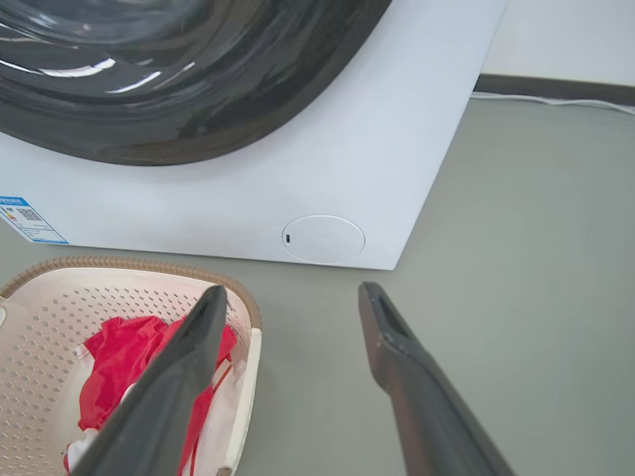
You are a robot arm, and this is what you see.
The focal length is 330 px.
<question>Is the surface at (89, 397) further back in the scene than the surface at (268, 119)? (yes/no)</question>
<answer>yes</answer>
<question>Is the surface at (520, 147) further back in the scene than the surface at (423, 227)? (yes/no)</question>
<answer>yes</answer>
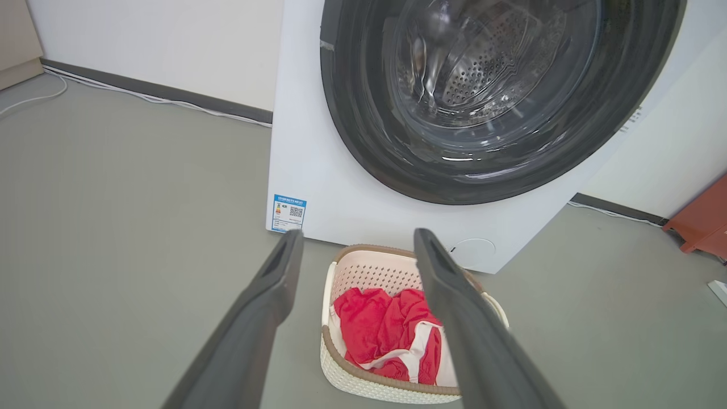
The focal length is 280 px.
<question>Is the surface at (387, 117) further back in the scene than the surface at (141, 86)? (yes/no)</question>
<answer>no</answer>
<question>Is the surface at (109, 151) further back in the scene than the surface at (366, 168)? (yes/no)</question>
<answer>yes</answer>
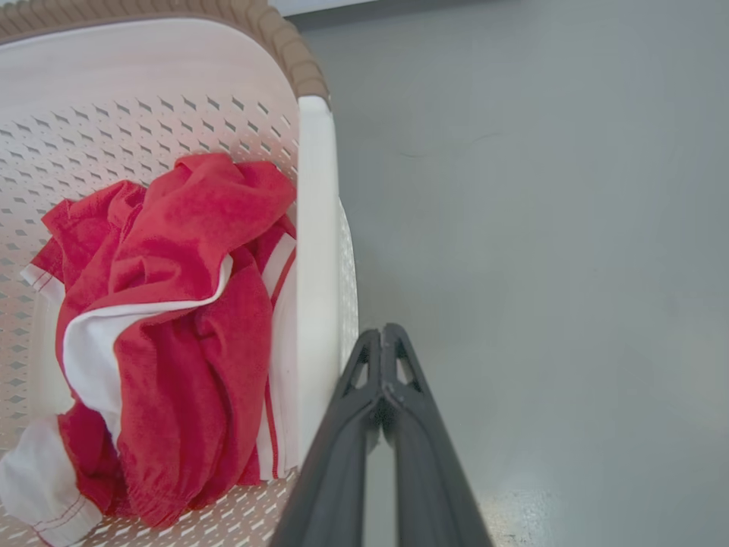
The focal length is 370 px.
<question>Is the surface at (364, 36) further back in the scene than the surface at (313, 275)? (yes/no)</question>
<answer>yes</answer>
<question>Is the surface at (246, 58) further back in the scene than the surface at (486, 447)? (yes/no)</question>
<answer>no</answer>
